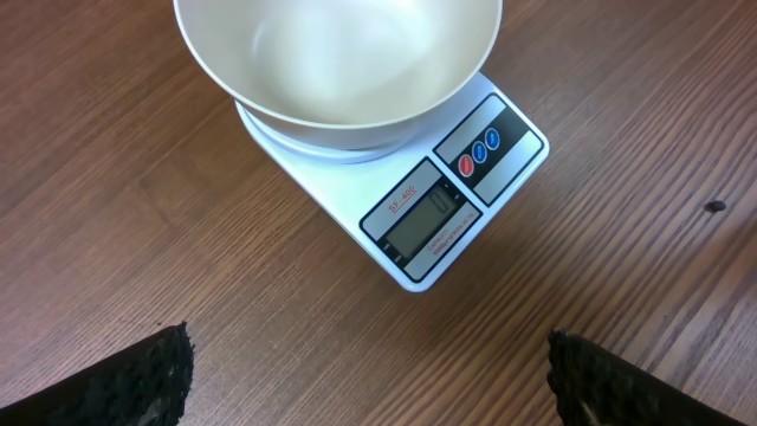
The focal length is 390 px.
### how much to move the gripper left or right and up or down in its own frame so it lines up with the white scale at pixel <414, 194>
2.4 centimetres to the right, 2.9 centimetres down.

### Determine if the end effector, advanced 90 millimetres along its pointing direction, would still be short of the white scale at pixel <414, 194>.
yes

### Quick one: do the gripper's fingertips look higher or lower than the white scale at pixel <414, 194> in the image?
Lower.

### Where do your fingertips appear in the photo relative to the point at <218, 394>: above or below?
Above.

